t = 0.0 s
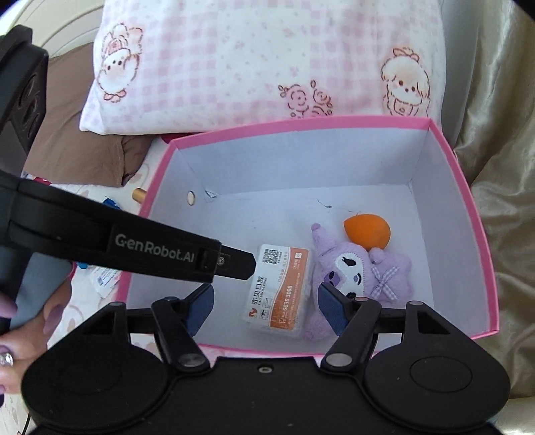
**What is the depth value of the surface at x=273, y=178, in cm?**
30.5cm

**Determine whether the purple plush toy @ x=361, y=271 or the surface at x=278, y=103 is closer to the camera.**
the purple plush toy @ x=361, y=271

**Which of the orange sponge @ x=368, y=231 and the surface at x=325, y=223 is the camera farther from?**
the surface at x=325, y=223

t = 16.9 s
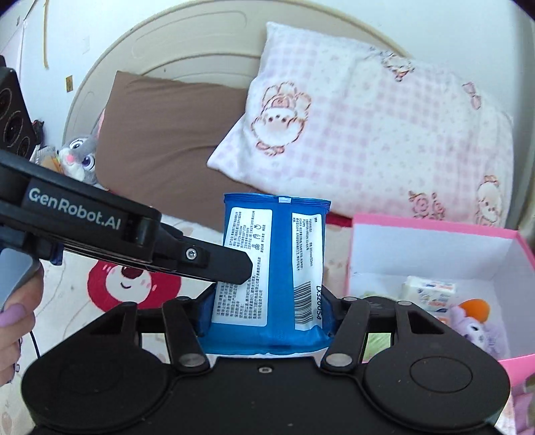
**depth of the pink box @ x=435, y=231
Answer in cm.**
28.5cm

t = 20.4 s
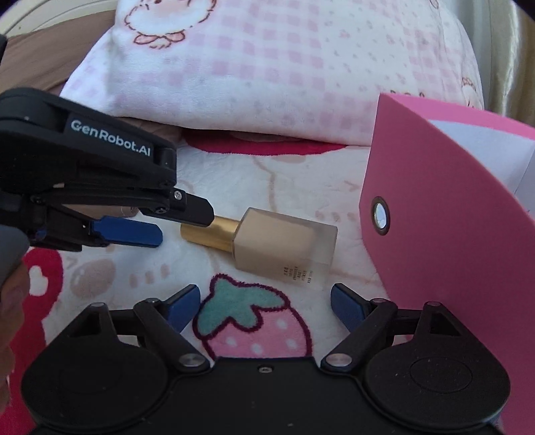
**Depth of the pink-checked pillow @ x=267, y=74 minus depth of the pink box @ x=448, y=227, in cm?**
12.3cm

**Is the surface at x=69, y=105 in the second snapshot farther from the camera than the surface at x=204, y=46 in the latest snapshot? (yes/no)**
yes

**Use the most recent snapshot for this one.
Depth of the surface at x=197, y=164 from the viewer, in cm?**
26.0cm

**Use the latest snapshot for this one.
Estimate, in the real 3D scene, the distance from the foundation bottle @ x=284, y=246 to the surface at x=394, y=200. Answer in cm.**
7.3cm

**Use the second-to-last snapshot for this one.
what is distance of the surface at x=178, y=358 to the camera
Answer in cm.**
5.6cm

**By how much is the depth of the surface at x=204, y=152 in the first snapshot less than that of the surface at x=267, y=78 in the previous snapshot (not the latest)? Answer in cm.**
15.7cm

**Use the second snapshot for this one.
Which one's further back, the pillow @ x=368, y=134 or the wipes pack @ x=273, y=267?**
the pillow

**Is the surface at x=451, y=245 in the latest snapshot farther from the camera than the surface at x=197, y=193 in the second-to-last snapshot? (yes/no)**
no

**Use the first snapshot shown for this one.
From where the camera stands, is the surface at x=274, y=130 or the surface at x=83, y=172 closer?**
the surface at x=274, y=130

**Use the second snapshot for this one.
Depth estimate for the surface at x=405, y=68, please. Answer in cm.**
37.0cm

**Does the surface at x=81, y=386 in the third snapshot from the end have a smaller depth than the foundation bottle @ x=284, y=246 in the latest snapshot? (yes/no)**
yes

